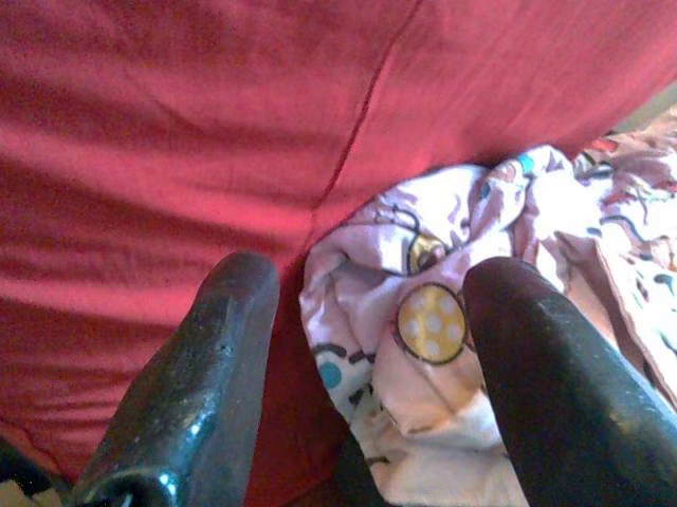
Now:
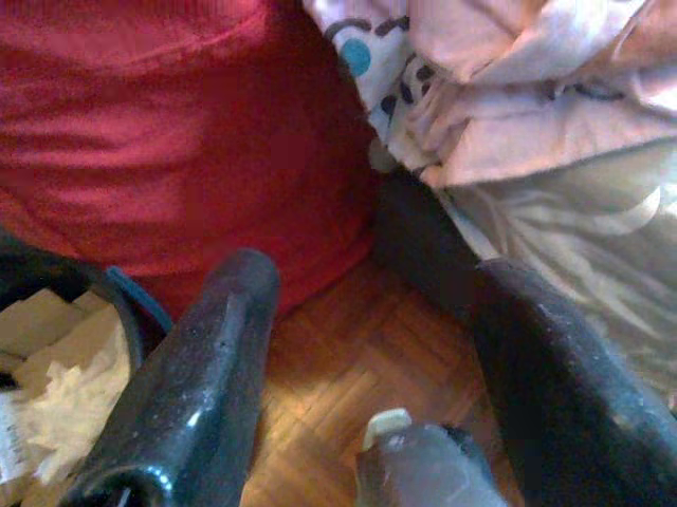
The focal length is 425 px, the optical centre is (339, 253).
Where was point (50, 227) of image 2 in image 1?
[42, 455]
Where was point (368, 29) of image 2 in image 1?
[343, 355]
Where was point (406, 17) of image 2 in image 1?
[373, 355]
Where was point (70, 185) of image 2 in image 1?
[73, 433]
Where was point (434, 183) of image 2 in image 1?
[378, 482]
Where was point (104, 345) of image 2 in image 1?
out of view
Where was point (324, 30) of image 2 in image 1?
[311, 346]
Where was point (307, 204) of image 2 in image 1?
[278, 436]
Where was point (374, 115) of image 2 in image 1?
[341, 407]
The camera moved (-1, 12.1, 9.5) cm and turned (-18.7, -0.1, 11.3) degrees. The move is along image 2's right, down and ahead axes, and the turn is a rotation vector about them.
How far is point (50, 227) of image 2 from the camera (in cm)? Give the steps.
Same point in image 1: (42, 455)
Lens distortion: small
Without the rotation = (42, 455) rotated by (18.7, 0.1, -11.3) degrees = (103, 350)
Parallax in y = 350 - 227 = 123 px
Pixels from centre = 350 - 253 = 97 px
Depth = (focal length × move down - pixels from centre × move ahead) / parallax = (425 × 12.1 - 97 × 9.5) / 123 = (5142.5 - 921.5) / 123 = 4221 / 123 = 34.3 cm
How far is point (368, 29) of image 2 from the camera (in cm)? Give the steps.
Same point in image 1: (343, 355)
Lens distortion: small
Without the rotation = (343, 355) rotated by (18.7, 0.1, -11.3) degrees = (350, 212)
Parallax in y = 212 - 29 = 183 px
Pixels from centre = 212 - 253 = -41 px
Depth = (focal length × move down - pixels from centre × move ahead) / parallax = (425 × 12.1 - (-41) × 9.5) / 183 = (5142.5 - (-389.5)) / 183 = 5532 / 183 = 30.2 cm
